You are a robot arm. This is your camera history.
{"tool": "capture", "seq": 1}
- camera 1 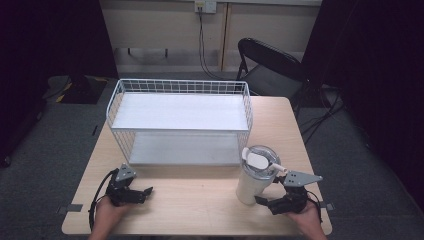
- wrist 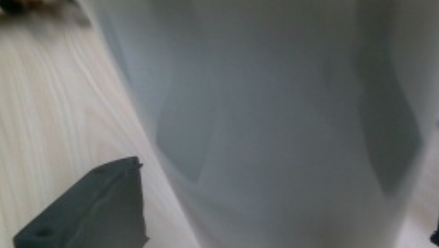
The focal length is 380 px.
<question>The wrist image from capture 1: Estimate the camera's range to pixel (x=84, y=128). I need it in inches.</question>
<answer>10.4 in</answer>
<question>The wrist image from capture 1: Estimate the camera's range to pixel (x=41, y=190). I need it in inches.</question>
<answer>8.9 in</answer>
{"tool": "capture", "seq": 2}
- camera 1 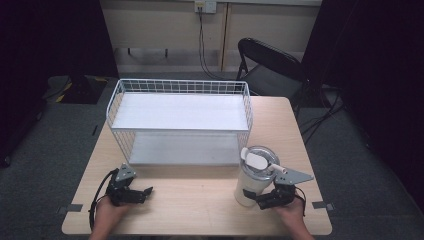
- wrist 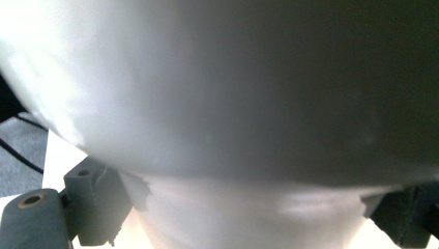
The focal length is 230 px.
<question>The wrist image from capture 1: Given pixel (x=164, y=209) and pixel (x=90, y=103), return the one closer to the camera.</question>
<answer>pixel (x=164, y=209)</answer>
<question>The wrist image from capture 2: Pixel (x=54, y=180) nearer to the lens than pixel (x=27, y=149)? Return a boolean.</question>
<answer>true</answer>
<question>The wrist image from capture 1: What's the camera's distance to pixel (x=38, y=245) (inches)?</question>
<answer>2.6 in</answer>
